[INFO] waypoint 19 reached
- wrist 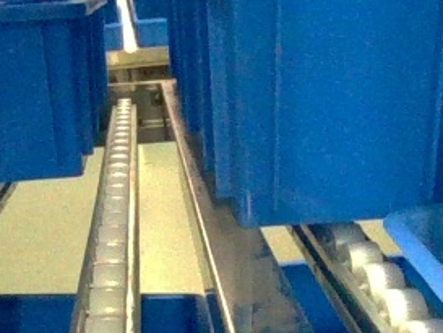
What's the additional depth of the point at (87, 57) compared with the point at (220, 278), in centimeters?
In this image, the point at (87, 57) is behind the point at (220, 278) by roughly 31.2 centimeters.

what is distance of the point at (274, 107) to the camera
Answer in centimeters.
From the lens, the point at (274, 107) is about 40.6 centimeters away.

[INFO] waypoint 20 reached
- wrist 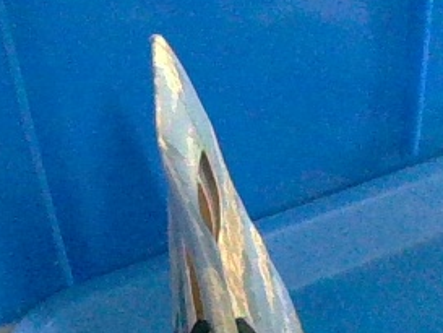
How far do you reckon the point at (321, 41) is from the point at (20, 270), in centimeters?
As the crow flies, the point at (321, 41) to the point at (20, 270) is 16.5 centimeters.

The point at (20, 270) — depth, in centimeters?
The point at (20, 270) appears at a camera distance of 26.9 centimeters.

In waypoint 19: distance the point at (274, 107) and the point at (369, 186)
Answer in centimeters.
Going straight from the point at (274, 107) to the point at (369, 186) covers 8.3 centimeters.

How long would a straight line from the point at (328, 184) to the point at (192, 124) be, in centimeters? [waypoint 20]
Measured point to point, the point at (328, 184) and the point at (192, 124) are 21.2 centimeters apart.

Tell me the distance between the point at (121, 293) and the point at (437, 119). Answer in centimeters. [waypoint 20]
The 3D distance between the point at (121, 293) and the point at (437, 119) comes to 19.1 centimeters.

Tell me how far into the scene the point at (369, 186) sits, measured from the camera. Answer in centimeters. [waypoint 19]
The point at (369, 186) appears at a camera distance of 43.2 centimeters.

